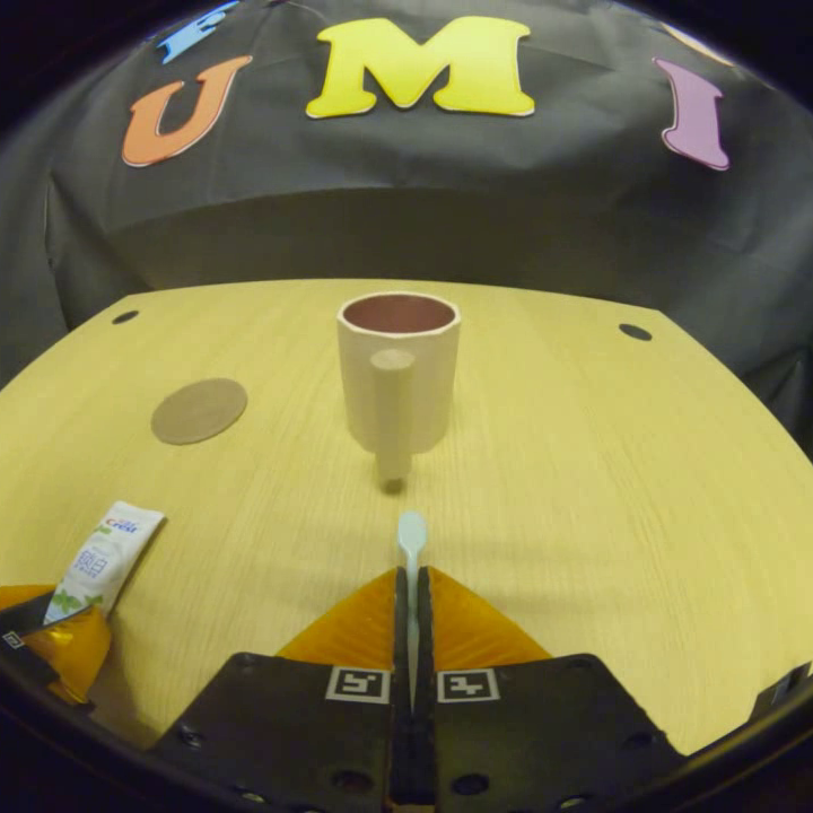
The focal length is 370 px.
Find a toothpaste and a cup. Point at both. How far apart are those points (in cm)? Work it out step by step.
Toothpaste: pixel (107, 554), depth ≈ 16.6 cm
Cup: pixel (399, 325), depth ≈ 25.9 cm
Offset across the image ≈ 25.7 cm
Depth offset = 25.9 - 16.6 = 9.3 cm
Total distance = √(offset across the image² + depth offset²) = √(25.7² + 9.3²) = 27.3 cm
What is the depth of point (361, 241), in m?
0.51
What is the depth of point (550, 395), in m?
0.32
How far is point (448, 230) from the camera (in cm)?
48.6
